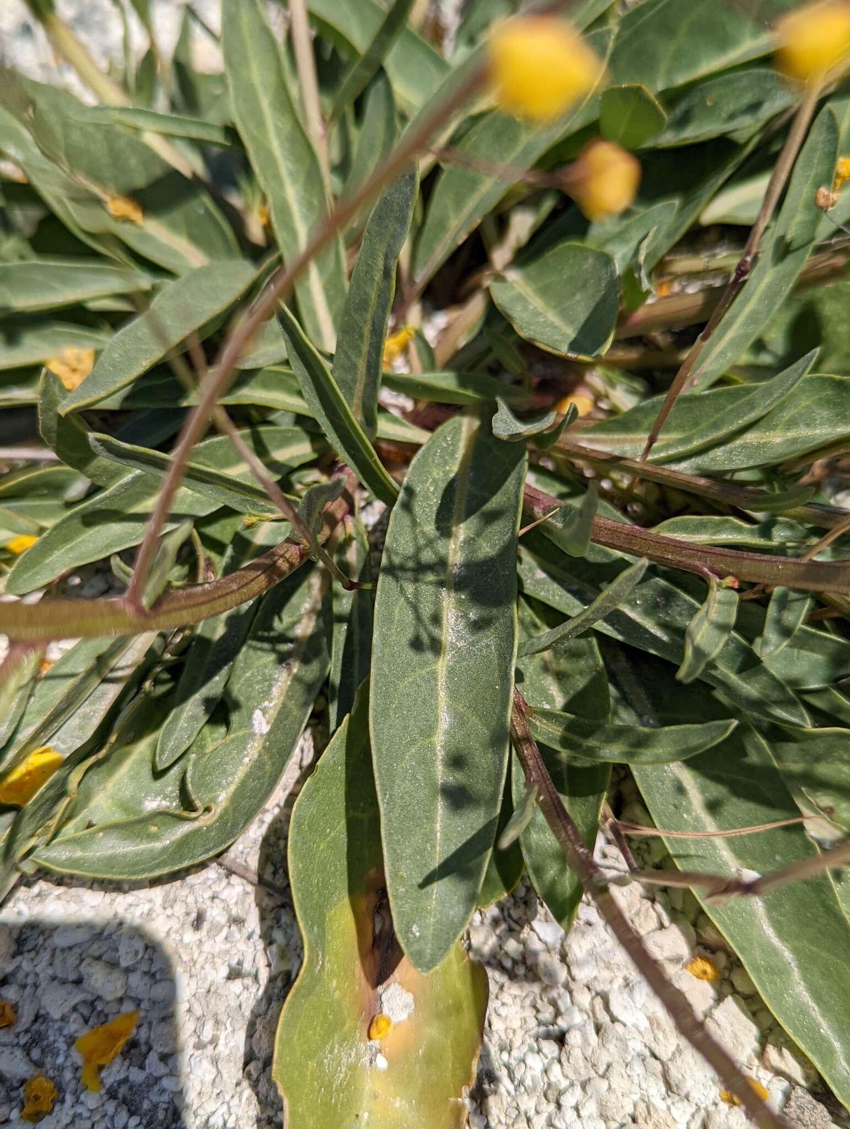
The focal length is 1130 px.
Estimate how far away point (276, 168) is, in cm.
20.7
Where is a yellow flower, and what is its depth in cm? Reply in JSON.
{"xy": [541, 66], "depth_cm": 9.4}
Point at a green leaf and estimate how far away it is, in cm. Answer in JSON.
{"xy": [444, 678], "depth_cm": 17.7}
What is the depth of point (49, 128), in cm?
20.0
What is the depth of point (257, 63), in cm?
20.5
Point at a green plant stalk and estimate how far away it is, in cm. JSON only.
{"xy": [271, 301], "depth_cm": 10.4}
